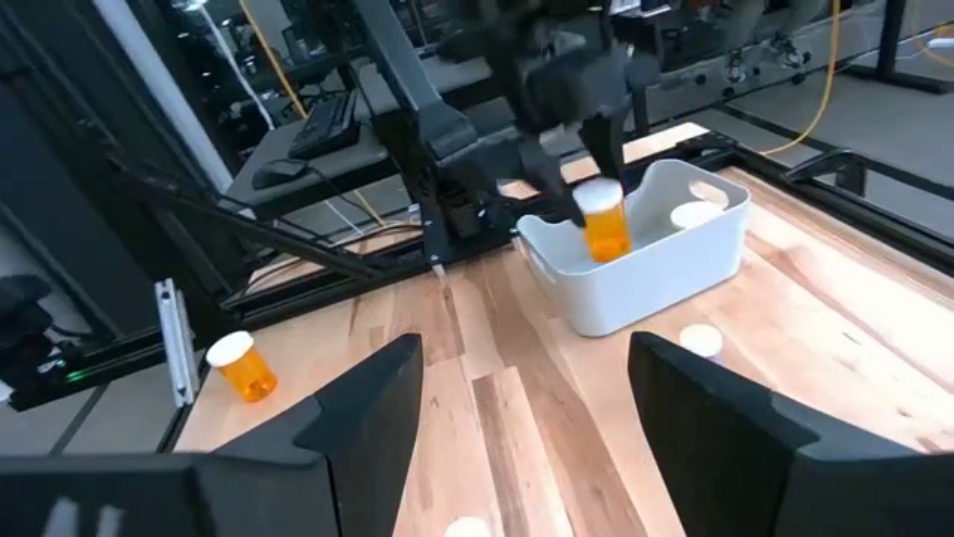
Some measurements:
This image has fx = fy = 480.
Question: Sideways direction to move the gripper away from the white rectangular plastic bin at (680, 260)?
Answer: left

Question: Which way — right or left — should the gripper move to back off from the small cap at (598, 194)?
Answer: left

